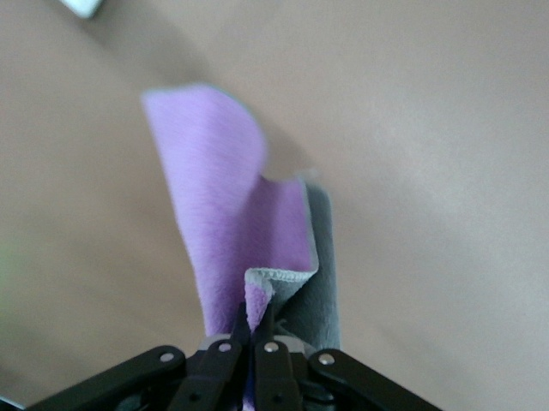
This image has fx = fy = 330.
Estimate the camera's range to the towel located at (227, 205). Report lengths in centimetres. Roughly 24.9 centimetres from the viewpoint.
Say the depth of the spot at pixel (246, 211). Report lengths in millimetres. Roughly 260 millimetres from the viewpoint.
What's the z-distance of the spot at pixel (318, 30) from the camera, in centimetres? 36.8 centimetres or so.
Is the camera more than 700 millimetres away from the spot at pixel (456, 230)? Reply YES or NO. NO
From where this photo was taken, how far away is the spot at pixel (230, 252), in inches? About 8.6 inches.
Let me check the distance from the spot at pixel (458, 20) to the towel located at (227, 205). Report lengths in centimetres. About 33.4 centimetres.
